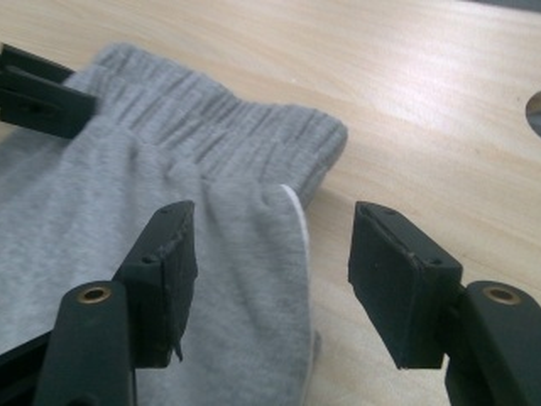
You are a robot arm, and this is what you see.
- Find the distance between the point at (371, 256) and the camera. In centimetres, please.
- ~9.2 centimetres
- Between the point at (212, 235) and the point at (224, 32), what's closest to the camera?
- the point at (212, 235)
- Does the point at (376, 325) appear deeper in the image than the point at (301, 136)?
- no
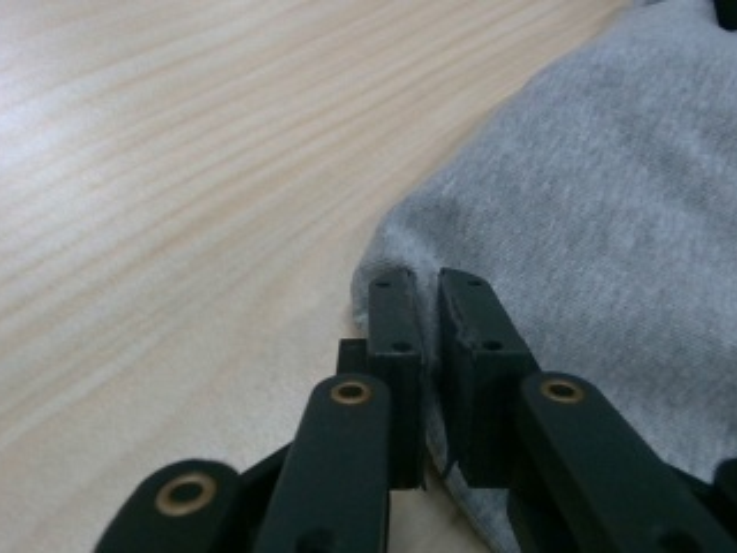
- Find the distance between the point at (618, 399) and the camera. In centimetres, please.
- ~9.5 centimetres
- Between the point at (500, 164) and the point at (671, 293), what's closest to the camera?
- the point at (671, 293)
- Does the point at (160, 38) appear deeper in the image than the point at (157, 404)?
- yes
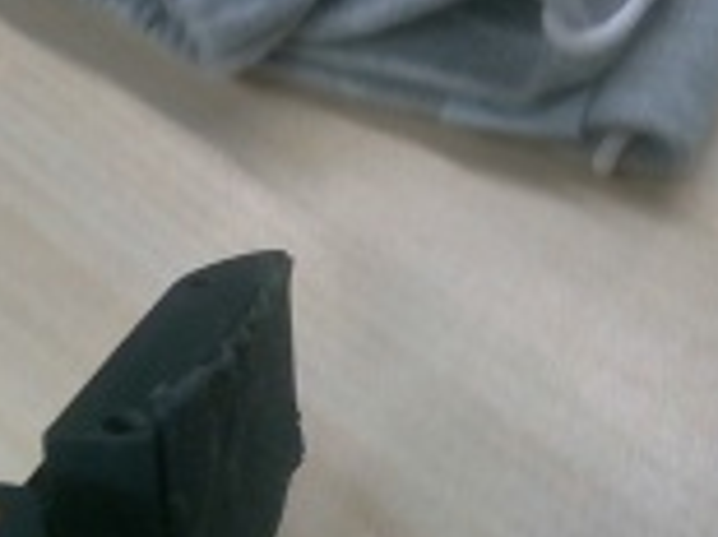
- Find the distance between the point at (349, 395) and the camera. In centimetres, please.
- ~12.9 centimetres
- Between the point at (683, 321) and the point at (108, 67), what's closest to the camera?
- the point at (683, 321)
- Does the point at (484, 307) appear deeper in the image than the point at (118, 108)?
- no
